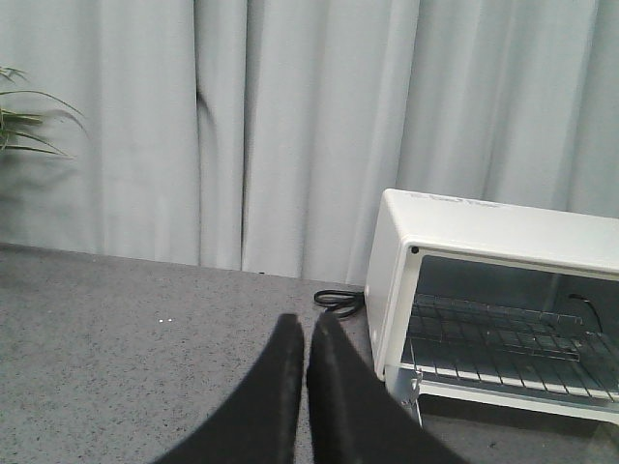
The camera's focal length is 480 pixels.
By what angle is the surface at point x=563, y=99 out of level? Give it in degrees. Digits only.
90
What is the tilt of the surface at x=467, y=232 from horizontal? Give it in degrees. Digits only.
1
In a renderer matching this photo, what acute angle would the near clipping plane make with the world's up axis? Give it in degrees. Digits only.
21
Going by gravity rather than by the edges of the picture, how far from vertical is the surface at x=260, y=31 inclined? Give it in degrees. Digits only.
0
